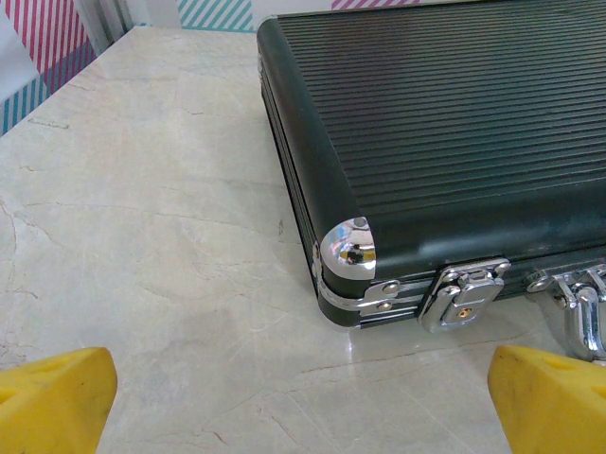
Prompt: So that the arms' paths don't cross, which object should the left-hand arm in the image handle, the chrome corner cap at x=347, y=254 or the silvery latch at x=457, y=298?
Response: the chrome corner cap

Prompt: If a zoomed-in crop is centered on the silvery latch and I want it on the chrome corner cap at x=347, y=254 instead, which way do I slide the crop, right or left?
Response: left

Prompt: Which way must the camera pan, left or right, for the black ribbed rectangular case at x=445, y=125 to arrive at the middle of the frame?
Response: right

